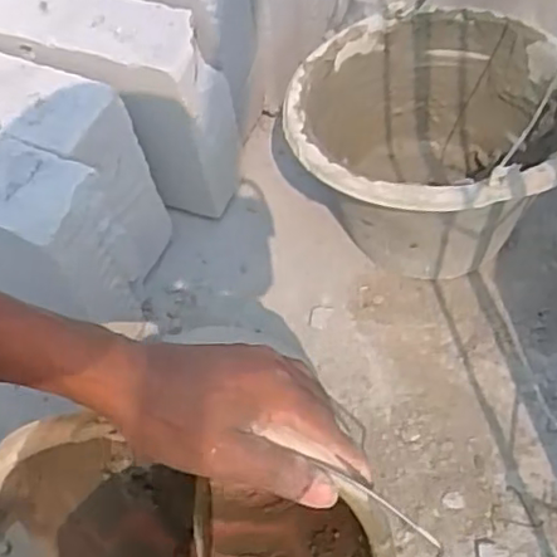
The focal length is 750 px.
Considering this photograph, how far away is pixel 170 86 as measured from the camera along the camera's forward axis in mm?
618

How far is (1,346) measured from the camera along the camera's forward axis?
1.161 feet

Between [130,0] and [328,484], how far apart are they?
0.475 m

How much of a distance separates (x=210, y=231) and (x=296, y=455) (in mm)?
425

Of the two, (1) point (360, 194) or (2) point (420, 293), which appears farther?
(2) point (420, 293)

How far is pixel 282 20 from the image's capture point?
79.9cm

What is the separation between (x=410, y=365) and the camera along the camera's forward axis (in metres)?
0.684

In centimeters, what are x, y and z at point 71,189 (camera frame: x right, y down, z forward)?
(-15.3, -6.6, 55.2)

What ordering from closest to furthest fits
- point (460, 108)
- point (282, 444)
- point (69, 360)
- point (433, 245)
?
point (69, 360)
point (282, 444)
point (433, 245)
point (460, 108)

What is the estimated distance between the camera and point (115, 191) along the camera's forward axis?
617mm

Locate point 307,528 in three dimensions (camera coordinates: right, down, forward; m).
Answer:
(0.022, 0.193, 0.574)

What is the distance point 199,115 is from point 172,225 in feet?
0.483

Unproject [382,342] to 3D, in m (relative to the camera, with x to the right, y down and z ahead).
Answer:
(0.098, 0.060, 0.701)

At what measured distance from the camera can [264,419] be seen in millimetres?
390

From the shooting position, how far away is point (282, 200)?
80.9 centimetres

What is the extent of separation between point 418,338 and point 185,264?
0.249m

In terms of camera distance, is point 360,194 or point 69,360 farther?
point 360,194

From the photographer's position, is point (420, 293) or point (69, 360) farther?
point (420, 293)

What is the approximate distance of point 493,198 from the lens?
56.3cm

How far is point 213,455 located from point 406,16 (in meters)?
0.486

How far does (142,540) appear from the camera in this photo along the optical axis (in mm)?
580

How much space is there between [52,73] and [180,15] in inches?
4.81

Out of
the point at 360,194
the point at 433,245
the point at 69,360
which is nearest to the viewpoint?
the point at 69,360
